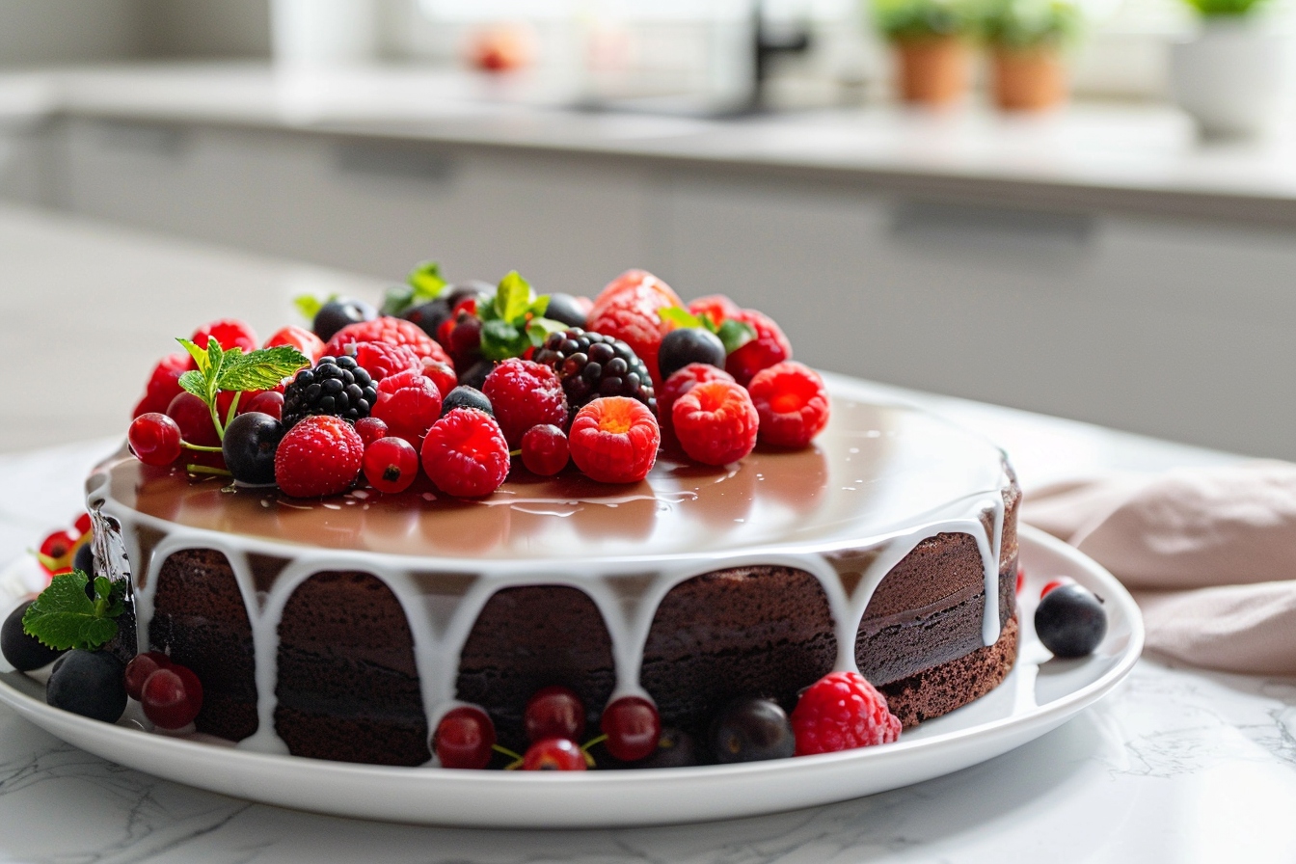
<question>Give me the depth of the raspberry at 388,336. Round it.</question>
<answer>Its depth is about 58 centimetres.</answer>
<question>Give me the depth of the mint sprig at 236,373. Round it.</question>
<answer>I'd estimate 53 centimetres.</answer>
<question>I want to know how far the blueberry at 89,686 is from the camera. Round it.</question>
<answer>Its depth is about 50 centimetres.</answer>
<question>Distance of the point at 596,488 from the lens? Round it.</question>
<answer>I'd estimate 53 centimetres.</answer>
<question>In this picture, how far from the camera is the blackberry at 596,368? Round it.</question>
<answer>It's roughly 55 centimetres from the lens.</answer>
<question>From the camera, how far is the point at 388,733? Round it.</question>
<answer>It's roughly 49 centimetres from the lens.</answer>
